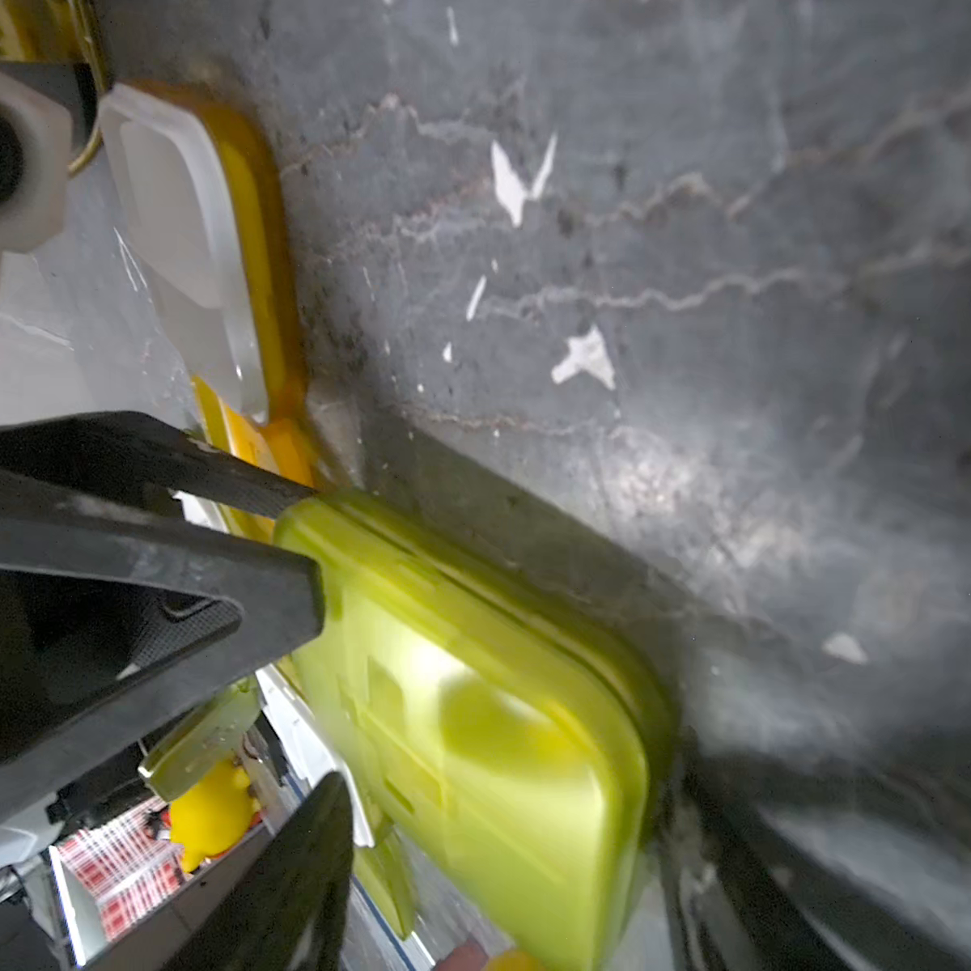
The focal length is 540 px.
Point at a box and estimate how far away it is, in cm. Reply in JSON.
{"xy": [479, 714], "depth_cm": 9.4}
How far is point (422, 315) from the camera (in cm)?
10.2
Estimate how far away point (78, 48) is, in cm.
17.0
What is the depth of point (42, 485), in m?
0.103
